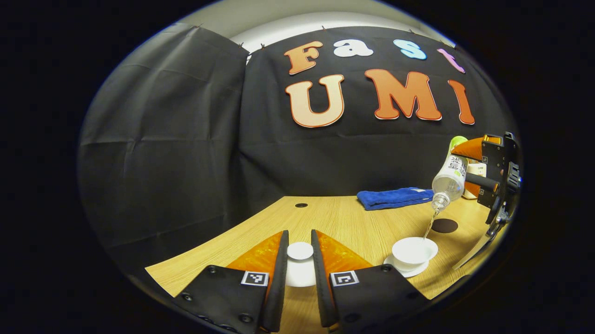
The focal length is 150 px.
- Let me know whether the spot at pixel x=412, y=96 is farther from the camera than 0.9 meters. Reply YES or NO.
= NO
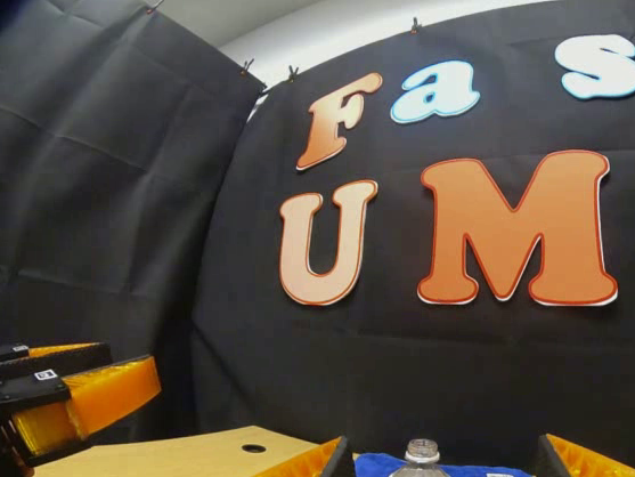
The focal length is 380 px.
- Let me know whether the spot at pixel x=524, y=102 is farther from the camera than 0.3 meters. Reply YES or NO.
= YES
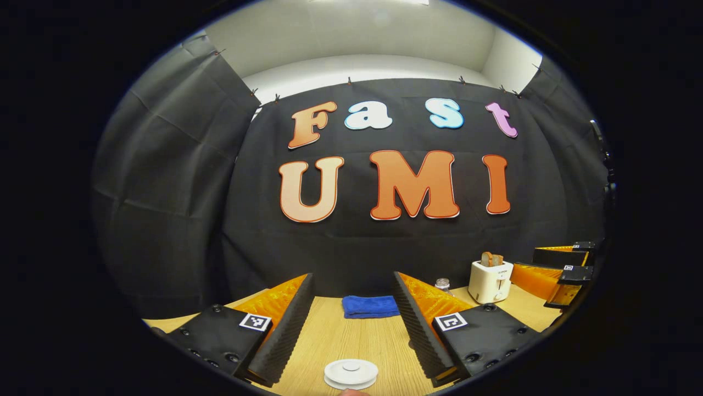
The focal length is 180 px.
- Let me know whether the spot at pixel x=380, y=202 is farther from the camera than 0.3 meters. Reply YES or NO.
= YES
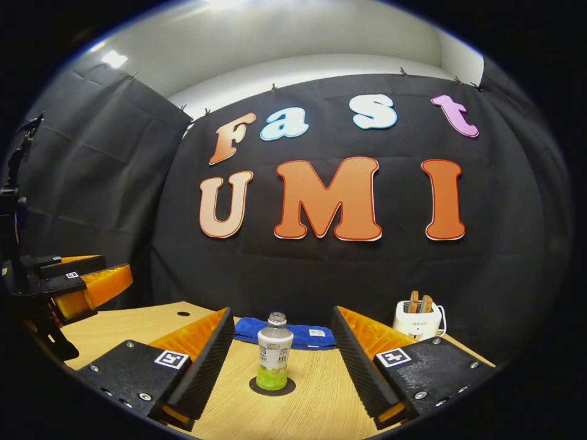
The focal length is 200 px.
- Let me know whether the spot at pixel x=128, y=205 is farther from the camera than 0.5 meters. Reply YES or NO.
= YES
